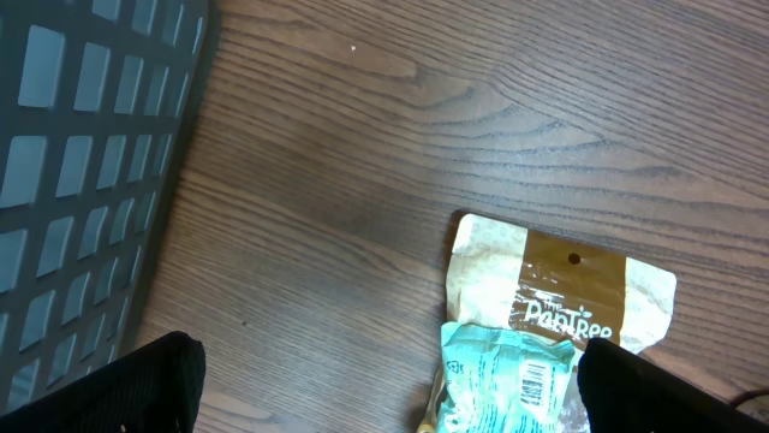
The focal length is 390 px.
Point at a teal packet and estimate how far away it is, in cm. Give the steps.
Location: (508, 371)
Edge pixels: (446, 377), (567, 383)
Size in pixels = sqrt((567 - 446)**2 + (383 - 377)**2) = 121 px
Real size ~ 7.3 cm
Distance from the camera = focal length * real size / size in pixels = 390 * 7.3 / 121 = 23.5 cm
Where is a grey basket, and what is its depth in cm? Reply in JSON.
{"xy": [100, 55], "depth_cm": 14.7}
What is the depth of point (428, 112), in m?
0.260
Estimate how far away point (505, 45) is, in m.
0.249
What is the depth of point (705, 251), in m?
0.263
